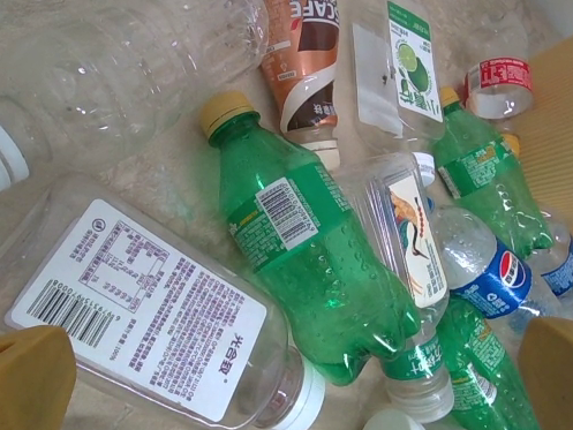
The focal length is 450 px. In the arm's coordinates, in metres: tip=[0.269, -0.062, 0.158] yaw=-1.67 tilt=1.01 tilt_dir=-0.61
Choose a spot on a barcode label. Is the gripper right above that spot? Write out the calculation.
Barcode label: at (143, 312)
Going straight down, the gripper lands at: (122, 345)
Offset right in the picture ≈ 0.006 m
Offset up in the picture ≈ 0.012 m
Picture right, in the arm's axes = (cos(yaw), sin(yaw)) = (cos(-1.67), sin(-1.67)) = (-0.099, -0.995)
Picture up, in the arm's axes = (-sin(yaw), cos(yaw)) = (0.995, -0.099)
Move = offset right * picture right + offset up * picture up = 0.006 * (-0.099, -0.995) + 0.012 * (0.995, -0.099) = (0.011, -0.007) m
Target = tip + move = (0.269, -0.062) + (0.011, -0.007) = (0.280, -0.069) m
Length of the move = sqrt(0.011^2 + (-0.007)^2) = 0.013 m
Lined up (within 0.02 m)? 0.013 < 0.02, so yes
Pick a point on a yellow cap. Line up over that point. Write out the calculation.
Yellow cap: at (227, 111)
Going straight down, the gripper lands at: (122, 345)
Offset right in the picture ≈ 0.042 m
Offset up in the picture ≈ 0.119 m
Picture right, in the arm's axes = (cos(yaw), sin(yaw)) = (cos(-1.67), sin(-1.67)) = (-0.099, -0.995)
Picture up, in the arm's axes = (-sin(yaw), cos(yaw)) = (0.995, -0.099)
Move = offset right * picture right + offset up * picture up = 0.042 * (-0.099, -0.995) + 0.119 * (0.995, -0.099) = (0.114, -0.054) m
Target = tip + move = (0.269, -0.062) + (0.114, -0.054) = (0.383, -0.116) m
Length of the move = sqrt(0.114^2 + (-0.054)^2) = 0.126 m
Lined up before moving (within 0.02 m)? 0.126 >= 0.02, so no
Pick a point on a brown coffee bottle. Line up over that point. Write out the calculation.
Brown coffee bottle: at (293, 7)
Going straight down, the gripper lands at: (122, 345)
Offset right in the picture ≈ 0.067 m
Offset up in the picture ≈ 0.187 m
Picture right, in the arm's axes = (cos(yaw), sin(yaw)) = (cos(-1.67), sin(-1.67)) = (-0.099, -0.995)
Picture up, in the arm's axes = (-sin(yaw), cos(yaw)) = (0.995, -0.099)
Move = offset right * picture right + offset up * picture up = 0.067 * (-0.099, -0.995) + 0.187 * (0.995, -0.099) = (0.179, -0.085) m
Target = tip + move = (0.269, -0.062) + (0.179, -0.085) = (0.448, -0.147) m
Length of the move = sqrt(0.179^2 + (-0.085)^2) = 0.198 m
Lined up before moving (within 0.02 m)? 0.198 >= 0.02, so no
